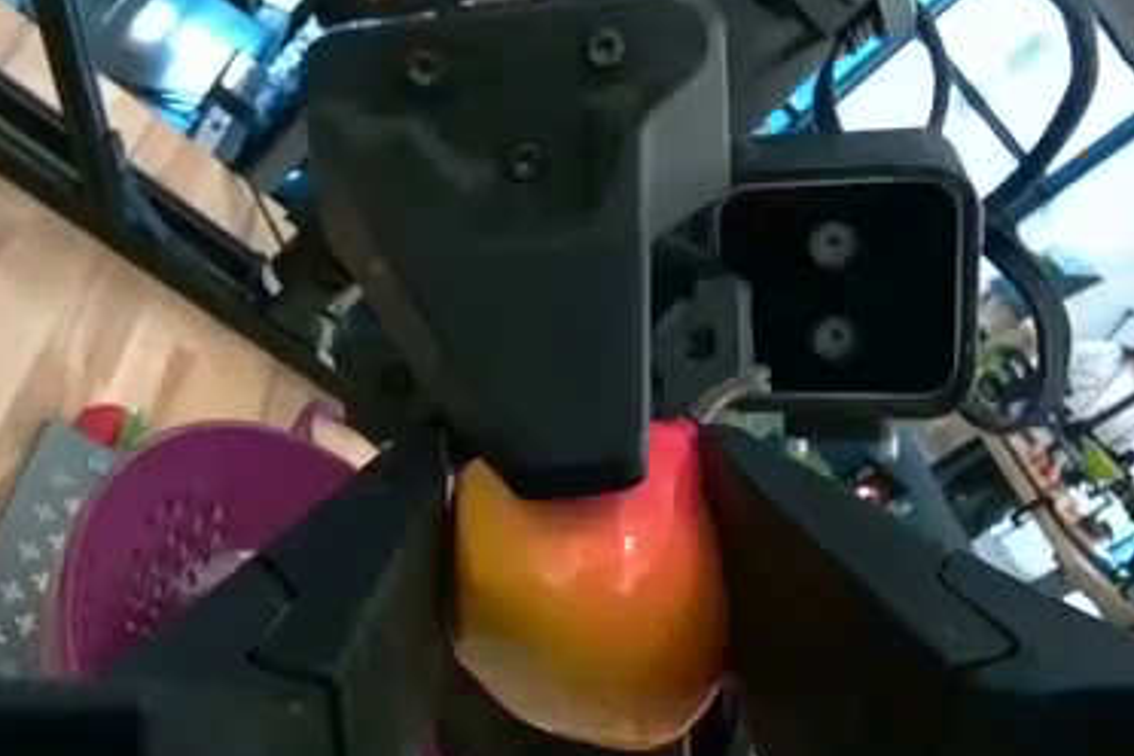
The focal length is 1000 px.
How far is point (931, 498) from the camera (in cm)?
346.6
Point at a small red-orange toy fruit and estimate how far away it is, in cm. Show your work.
Pixel: (586, 574)
Edges: (455, 585), (720, 585)
Size in the image = 720 - 455 = 265 px
True size ≈ 2.5 cm
Depth = focal length · true size / size in the image = 1000 · 2.5 / 265 = 9.4 cm
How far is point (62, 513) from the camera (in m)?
0.330
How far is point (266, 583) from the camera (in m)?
0.071
